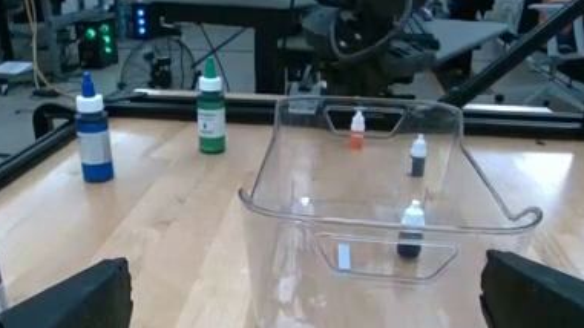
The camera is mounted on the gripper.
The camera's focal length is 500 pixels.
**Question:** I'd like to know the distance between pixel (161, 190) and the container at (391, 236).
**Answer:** about 32.4 centimeters

